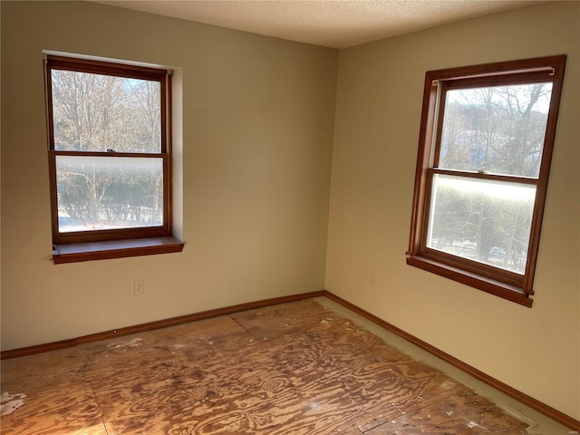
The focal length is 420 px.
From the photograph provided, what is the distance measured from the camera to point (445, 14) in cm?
265

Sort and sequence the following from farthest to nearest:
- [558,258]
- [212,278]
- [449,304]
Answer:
1. [212,278]
2. [449,304]
3. [558,258]

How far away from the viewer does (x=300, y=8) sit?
264 cm

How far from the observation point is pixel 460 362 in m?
2.90

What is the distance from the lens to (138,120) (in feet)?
10.4

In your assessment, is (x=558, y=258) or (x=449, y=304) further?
(x=449, y=304)

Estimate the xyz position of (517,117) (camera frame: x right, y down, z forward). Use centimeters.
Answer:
(139, -61, 255)

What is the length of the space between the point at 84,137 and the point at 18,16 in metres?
0.80

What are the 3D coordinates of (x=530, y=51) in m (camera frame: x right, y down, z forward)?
(1.39, -0.96, 2.39)

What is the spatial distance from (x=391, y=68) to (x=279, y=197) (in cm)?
141

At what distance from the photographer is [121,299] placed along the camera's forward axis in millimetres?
3121

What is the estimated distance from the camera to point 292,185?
3.77 metres

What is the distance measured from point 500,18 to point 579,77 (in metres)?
0.63

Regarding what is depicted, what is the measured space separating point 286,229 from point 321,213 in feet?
1.32

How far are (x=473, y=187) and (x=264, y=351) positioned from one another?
1.87 meters

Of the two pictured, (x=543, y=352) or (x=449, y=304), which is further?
(x=449, y=304)

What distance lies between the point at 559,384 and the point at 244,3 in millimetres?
2941

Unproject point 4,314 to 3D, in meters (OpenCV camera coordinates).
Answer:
(-1.87, 0.63, 2.71)

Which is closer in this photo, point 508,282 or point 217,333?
point 508,282

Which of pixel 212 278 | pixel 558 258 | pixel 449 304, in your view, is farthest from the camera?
pixel 212 278

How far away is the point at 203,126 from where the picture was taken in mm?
3223

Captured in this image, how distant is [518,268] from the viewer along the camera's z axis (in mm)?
2594

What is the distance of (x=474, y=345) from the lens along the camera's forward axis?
2803 millimetres
